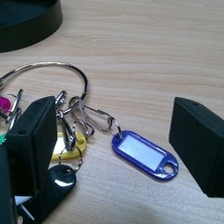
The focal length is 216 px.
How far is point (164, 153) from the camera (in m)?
0.144
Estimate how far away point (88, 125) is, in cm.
15.7
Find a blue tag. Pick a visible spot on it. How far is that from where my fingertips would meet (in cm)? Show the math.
Where the fingertips would meet: pixel (112, 117), depth ~ 11.2 cm
Blue tag: pixel (144, 155), depth ~ 14.4 cm
Forward = object depth - fingertip depth = 14.4 - 11.2 = 3.2 cm
Right of the fingertips ~ 2.4 cm
Down from the fingertips ~ 2.7 cm
Distance = sqrt(forward**2 + right**2 + down**2) = sqrt(3.2**2 + 2.4**2 + 2.7**2) = 4.8 cm
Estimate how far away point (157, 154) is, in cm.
14.5
